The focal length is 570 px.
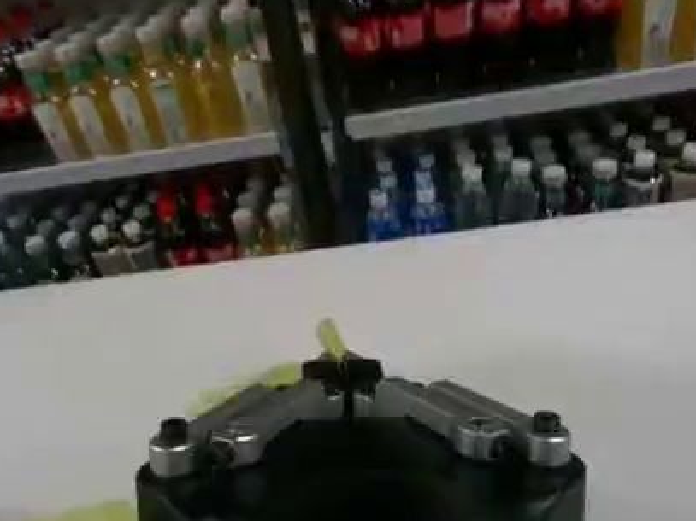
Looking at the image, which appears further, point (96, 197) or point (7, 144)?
point (96, 197)

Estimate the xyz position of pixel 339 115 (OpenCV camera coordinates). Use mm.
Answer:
(-15, -233, 904)

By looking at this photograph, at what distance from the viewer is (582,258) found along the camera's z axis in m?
0.406

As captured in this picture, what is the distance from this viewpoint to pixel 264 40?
83.2cm

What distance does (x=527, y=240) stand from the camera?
0.437 metres

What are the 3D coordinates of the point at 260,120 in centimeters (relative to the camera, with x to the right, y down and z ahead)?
(-14.7, -23.5, 94.1)

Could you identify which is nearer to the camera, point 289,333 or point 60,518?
point 60,518

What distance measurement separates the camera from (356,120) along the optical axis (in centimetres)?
90.6

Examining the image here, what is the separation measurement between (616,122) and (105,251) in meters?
1.012

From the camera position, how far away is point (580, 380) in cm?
31.6

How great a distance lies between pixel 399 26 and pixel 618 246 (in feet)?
1.919

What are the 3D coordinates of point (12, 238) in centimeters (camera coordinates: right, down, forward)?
(-68.4, -4.5, 112.2)

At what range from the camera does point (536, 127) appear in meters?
1.114

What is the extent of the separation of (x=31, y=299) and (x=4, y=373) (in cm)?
9.9

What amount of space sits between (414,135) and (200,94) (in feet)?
1.436

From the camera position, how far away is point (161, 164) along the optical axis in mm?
972

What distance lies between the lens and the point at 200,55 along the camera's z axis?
3.002ft

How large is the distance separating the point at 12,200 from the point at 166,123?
0.537 meters

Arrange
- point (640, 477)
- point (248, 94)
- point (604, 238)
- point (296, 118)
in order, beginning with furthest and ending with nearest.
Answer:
point (248, 94), point (296, 118), point (604, 238), point (640, 477)

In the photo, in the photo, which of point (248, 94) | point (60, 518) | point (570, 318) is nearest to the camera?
point (60, 518)

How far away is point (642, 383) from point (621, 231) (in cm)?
15.4

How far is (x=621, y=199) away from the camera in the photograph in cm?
96.0

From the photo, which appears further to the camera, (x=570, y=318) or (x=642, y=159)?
(x=642, y=159)
